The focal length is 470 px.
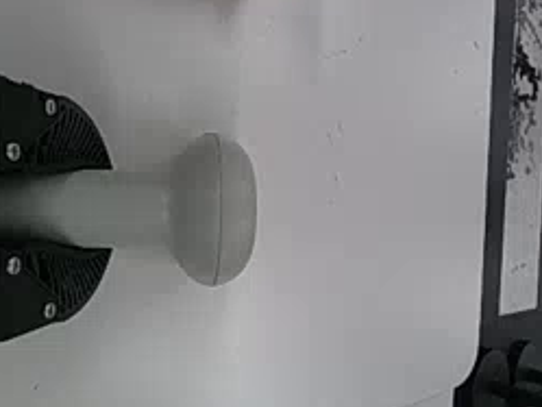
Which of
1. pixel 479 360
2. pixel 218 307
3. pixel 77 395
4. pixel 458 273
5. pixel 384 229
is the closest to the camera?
pixel 77 395

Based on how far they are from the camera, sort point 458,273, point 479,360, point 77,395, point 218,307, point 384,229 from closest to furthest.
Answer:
point 77,395 → point 218,307 → point 384,229 → point 458,273 → point 479,360

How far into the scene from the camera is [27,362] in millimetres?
209

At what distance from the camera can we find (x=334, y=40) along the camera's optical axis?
326mm

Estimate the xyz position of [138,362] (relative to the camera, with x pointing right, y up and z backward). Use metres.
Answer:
(-0.069, -0.083, -0.244)

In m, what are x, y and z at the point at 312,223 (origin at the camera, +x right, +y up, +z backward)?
(0.028, -0.013, -0.320)

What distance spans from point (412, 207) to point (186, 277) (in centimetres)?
21.4

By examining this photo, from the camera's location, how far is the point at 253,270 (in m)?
0.290

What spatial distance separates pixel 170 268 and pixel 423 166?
0.794 feet

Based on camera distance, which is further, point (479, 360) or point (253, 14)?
point (479, 360)

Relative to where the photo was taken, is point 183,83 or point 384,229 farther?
point 384,229

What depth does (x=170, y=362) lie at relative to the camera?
25.7 cm

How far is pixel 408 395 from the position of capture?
0.407m

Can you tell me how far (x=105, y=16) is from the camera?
0.226 meters

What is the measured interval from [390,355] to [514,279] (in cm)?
213.9

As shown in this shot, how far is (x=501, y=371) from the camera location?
2.083 meters

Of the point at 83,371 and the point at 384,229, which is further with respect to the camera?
the point at 384,229

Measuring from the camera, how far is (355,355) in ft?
1.175

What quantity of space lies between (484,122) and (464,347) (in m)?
0.218

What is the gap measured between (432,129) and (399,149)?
1.96 inches

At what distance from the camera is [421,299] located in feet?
1.337

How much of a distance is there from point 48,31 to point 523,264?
8.156 feet

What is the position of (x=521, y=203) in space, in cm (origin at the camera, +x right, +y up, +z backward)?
(117.3, 0.0, -224.9)
